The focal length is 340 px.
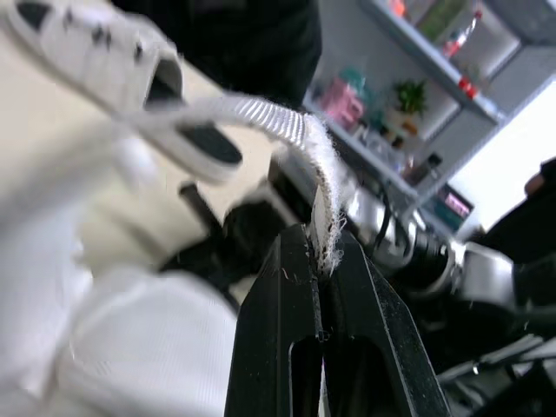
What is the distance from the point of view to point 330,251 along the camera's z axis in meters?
0.072

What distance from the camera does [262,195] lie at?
0.746 ft

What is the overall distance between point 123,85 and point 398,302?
1.192ft

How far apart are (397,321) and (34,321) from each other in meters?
0.100

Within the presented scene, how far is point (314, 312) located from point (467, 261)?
32.8cm

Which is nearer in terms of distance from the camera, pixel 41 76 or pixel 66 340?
pixel 66 340

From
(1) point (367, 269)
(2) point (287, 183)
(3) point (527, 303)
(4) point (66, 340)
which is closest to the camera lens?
(1) point (367, 269)

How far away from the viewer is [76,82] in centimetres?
34.5

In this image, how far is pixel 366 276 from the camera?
6.8 cm

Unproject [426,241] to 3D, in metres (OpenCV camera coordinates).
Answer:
(0.131, 0.030, 0.302)

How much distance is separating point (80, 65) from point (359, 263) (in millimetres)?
378

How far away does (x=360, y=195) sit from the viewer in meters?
0.261

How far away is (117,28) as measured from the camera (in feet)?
1.130

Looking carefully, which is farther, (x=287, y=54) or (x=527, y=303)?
(x=287, y=54)

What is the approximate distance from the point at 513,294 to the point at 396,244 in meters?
0.142

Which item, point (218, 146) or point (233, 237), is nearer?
point (233, 237)

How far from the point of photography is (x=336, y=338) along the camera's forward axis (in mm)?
61

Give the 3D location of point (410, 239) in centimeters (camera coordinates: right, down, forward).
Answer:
(11.1, 2.6, 28.6)

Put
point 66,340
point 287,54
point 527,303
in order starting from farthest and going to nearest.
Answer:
point 287,54, point 527,303, point 66,340

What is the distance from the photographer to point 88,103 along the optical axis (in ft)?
1.132

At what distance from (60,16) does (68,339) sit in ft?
1.215

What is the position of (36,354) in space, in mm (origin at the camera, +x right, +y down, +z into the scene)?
(-68, 41, 95)

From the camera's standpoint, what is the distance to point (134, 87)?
1.141ft
